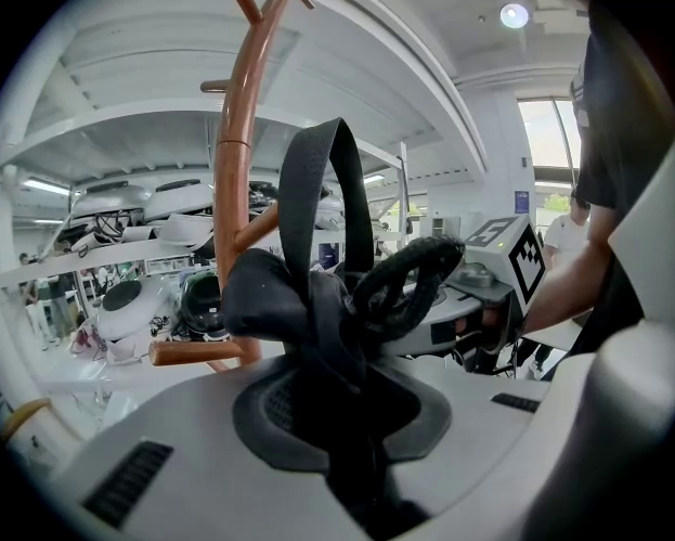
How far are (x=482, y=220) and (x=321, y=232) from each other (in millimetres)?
3874

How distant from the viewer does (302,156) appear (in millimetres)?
77

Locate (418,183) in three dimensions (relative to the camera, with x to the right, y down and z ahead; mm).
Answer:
(2017, -2164, 3548)

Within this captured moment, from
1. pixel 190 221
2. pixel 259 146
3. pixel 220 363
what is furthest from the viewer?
pixel 259 146

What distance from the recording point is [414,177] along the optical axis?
142.76 inches

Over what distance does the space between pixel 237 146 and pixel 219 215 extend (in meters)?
0.063

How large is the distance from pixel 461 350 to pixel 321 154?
8.02 inches

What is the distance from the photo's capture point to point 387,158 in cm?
77.7

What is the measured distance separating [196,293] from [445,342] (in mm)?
830

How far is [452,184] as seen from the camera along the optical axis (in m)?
2.994

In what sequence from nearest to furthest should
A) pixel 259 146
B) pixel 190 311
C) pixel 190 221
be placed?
pixel 190 221 < pixel 190 311 < pixel 259 146

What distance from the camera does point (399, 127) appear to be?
178.1cm

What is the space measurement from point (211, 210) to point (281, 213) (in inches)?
26.42

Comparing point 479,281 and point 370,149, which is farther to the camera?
point 370,149

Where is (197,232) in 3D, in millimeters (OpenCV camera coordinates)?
(-359, -97, 342)

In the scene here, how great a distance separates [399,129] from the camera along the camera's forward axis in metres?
1.834

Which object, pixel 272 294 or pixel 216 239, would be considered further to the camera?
pixel 216 239

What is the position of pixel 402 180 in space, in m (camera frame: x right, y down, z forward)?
(0.405, -0.563, 0.907)

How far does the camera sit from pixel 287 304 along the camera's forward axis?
0.078m

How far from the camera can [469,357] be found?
129 millimetres

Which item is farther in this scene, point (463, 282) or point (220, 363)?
point (220, 363)

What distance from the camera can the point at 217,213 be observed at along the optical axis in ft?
0.384

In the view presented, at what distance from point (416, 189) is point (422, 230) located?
111.5 cm
